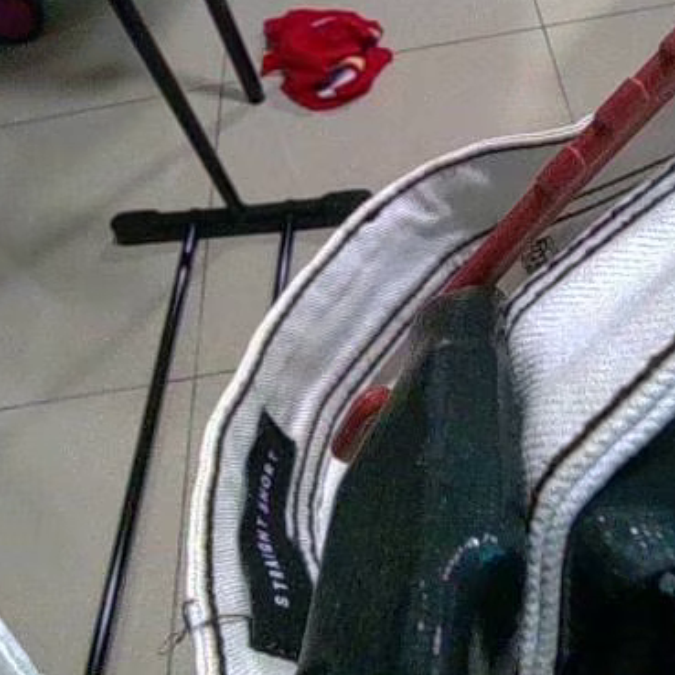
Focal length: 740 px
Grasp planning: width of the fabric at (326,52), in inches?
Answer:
Approx. 7.6 in.
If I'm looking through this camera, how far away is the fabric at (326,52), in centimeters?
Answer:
Approx. 108.4 cm.
